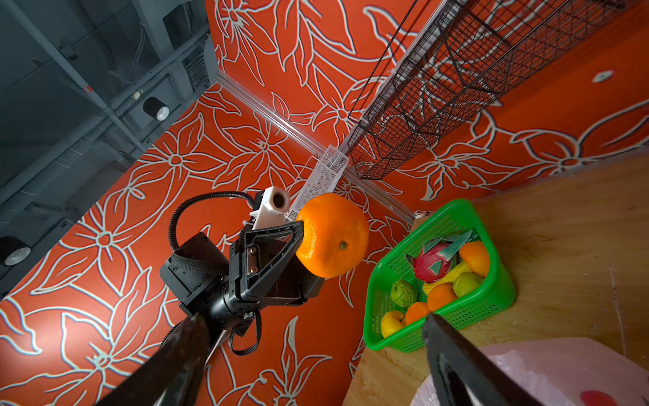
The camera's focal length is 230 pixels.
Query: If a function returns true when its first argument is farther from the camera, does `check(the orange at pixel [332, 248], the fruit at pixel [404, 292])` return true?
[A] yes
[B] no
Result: [B] no
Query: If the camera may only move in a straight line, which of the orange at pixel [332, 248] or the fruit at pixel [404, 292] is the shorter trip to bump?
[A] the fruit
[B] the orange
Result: [B] the orange
